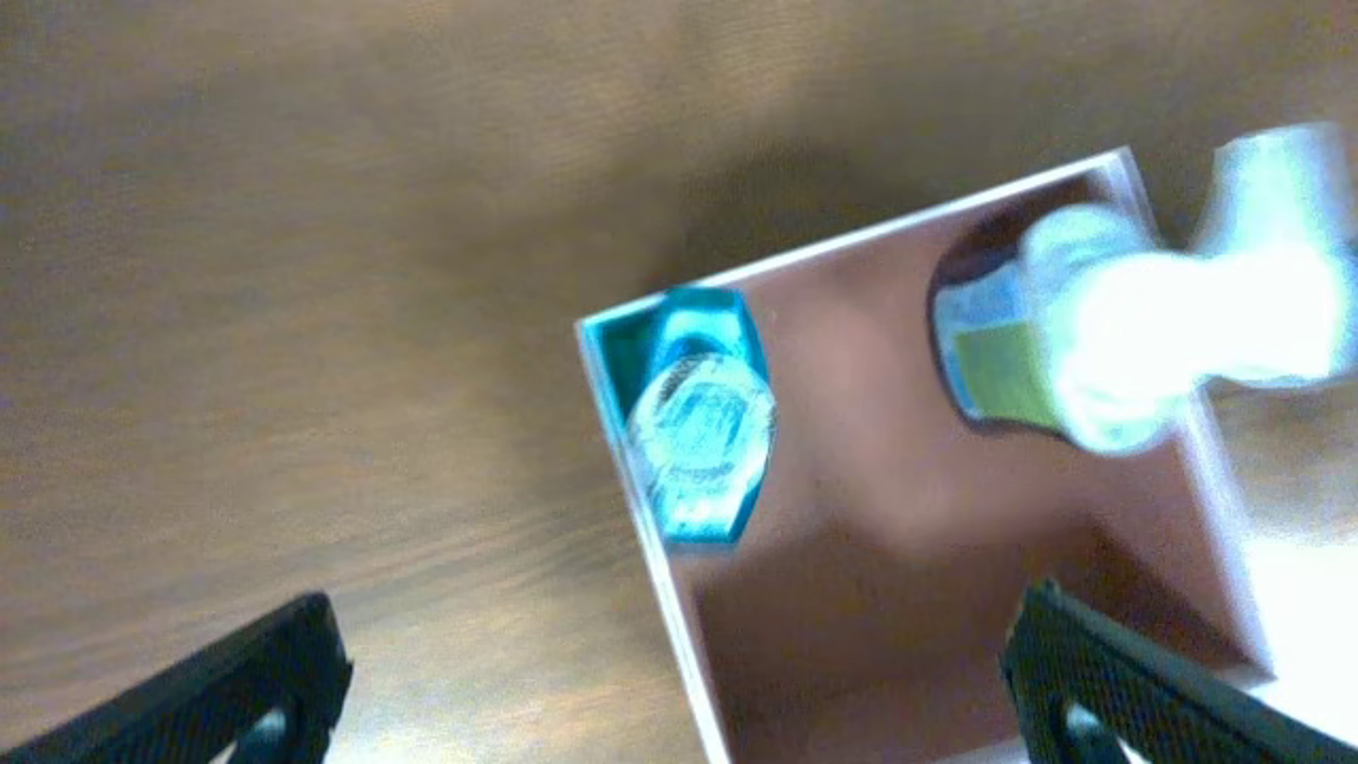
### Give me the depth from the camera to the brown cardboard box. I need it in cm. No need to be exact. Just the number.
33

